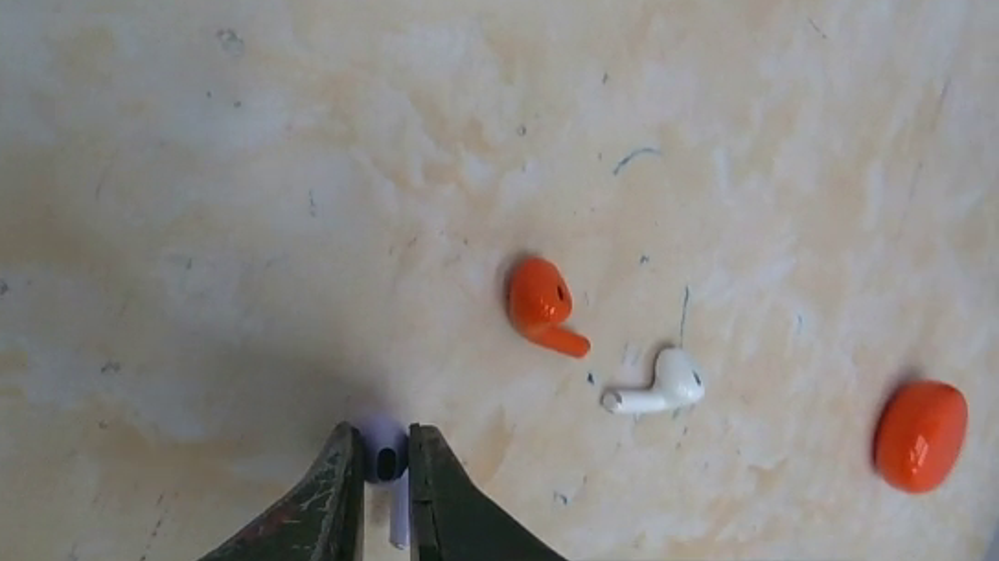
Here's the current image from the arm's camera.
I want to know how far the orange earbud @ (539, 295) is from the camera. [m]

0.163 m.

Could you tell me the width of the orange earbud @ (539, 295), in m?

0.014 m.

So how far away from us is the white earbud @ (677, 387) in this picture, in m?

0.201 m.

